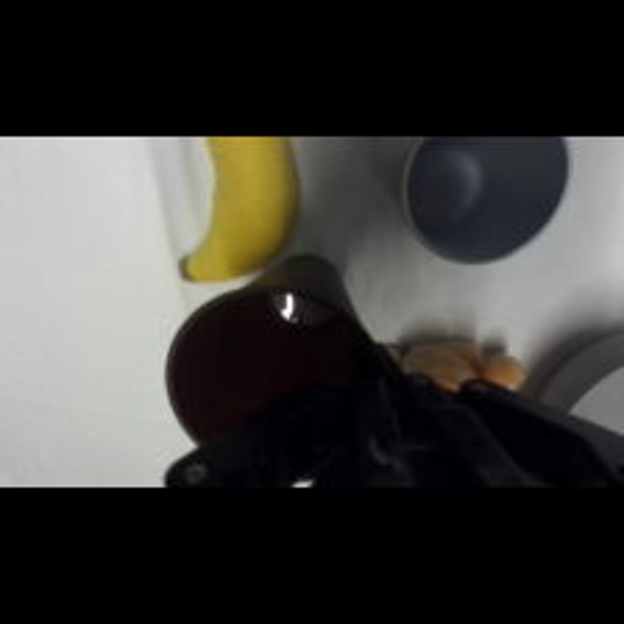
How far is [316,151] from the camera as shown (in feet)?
0.772

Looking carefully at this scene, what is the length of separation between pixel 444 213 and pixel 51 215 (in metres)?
0.300

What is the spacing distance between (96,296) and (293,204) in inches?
7.46

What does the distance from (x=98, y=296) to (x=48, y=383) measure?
0.363 ft

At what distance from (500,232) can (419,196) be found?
2.61 inches

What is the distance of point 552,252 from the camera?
242 mm

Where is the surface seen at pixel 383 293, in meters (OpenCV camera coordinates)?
(0.054, -0.017, 0.263)

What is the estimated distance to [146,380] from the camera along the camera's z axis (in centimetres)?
30.8

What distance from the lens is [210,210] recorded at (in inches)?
10.02

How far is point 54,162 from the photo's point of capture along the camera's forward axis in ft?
0.832

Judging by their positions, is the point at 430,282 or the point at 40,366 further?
the point at 40,366

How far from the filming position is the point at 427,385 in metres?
0.113

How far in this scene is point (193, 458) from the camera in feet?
0.279

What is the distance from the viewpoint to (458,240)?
0.659 feet

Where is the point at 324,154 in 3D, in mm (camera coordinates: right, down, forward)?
(8, -113, 235)

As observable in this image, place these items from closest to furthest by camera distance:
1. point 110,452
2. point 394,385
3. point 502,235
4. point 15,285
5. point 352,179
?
point 394,385, point 502,235, point 352,179, point 15,285, point 110,452

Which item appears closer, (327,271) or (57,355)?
(327,271)

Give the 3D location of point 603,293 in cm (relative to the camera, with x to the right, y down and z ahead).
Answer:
(21.4, -1.7, 24.8)

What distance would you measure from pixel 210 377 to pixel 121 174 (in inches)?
7.53

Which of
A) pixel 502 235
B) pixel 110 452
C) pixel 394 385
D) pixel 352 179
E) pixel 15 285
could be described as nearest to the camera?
pixel 394 385

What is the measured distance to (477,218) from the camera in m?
0.216

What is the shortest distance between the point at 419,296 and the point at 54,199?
0.964 feet
